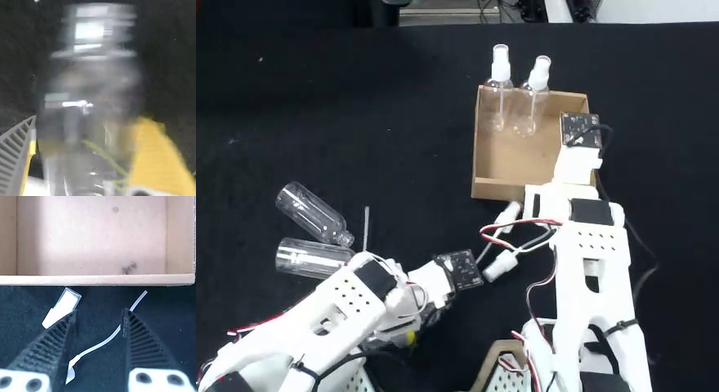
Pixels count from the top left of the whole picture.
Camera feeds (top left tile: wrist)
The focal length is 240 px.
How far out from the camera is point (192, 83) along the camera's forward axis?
144mm

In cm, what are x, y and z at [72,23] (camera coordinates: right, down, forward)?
(-1.3, -3.9, 12.2)

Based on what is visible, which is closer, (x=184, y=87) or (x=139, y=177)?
(x=139, y=177)

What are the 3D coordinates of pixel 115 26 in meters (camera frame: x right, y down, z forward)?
(0.009, -0.038, 0.126)

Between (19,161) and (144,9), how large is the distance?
0.095 meters

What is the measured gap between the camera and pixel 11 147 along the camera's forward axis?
10.0 cm

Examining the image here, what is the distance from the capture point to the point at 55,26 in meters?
0.122

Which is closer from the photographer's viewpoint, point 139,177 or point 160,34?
point 139,177

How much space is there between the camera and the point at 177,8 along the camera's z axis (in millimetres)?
125

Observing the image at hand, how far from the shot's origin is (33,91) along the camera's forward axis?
13.5 centimetres

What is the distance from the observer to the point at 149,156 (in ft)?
0.337

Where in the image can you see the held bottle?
(94,72)

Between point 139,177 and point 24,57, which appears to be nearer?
point 139,177

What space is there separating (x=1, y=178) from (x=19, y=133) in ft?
0.087

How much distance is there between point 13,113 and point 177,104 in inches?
3.90

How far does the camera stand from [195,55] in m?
0.137

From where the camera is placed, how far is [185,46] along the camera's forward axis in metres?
0.134

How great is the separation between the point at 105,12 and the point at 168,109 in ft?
0.228
